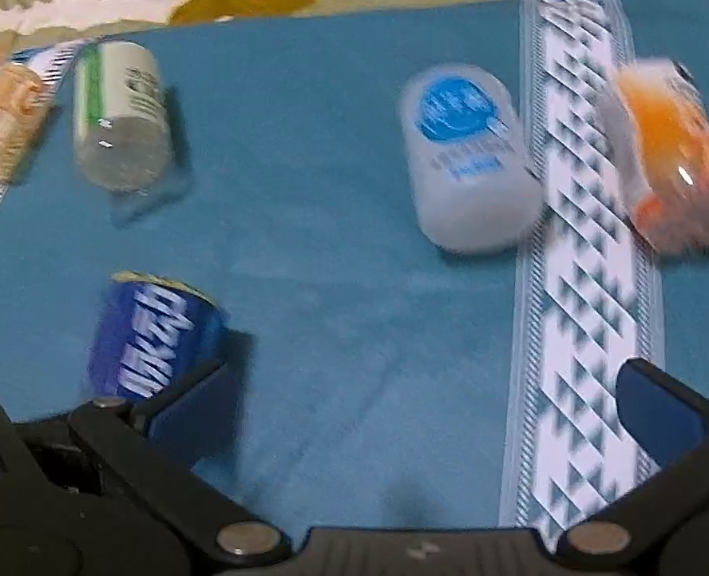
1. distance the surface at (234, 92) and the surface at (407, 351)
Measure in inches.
approximately 8.9 in
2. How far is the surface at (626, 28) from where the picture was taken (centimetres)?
approximately 33.6 cm
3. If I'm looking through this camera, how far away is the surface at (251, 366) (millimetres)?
approximately 302 mm
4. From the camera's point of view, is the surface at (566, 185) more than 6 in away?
yes
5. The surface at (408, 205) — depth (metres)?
approximately 0.319 m
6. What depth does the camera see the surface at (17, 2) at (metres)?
approximately 0.936 m
